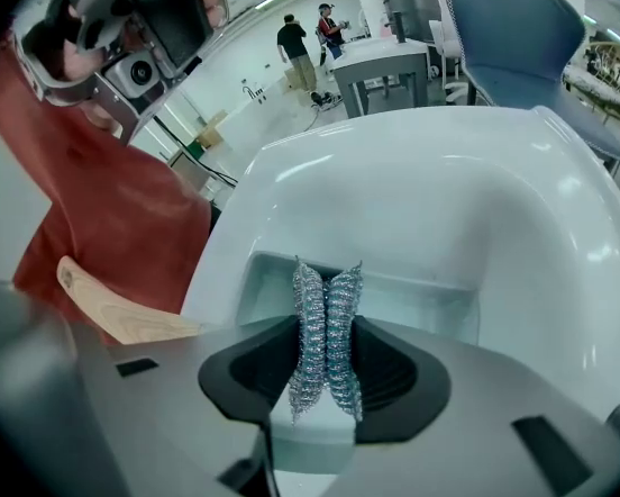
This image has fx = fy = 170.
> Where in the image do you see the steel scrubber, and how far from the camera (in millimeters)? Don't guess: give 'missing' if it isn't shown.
[326, 331], 87mm
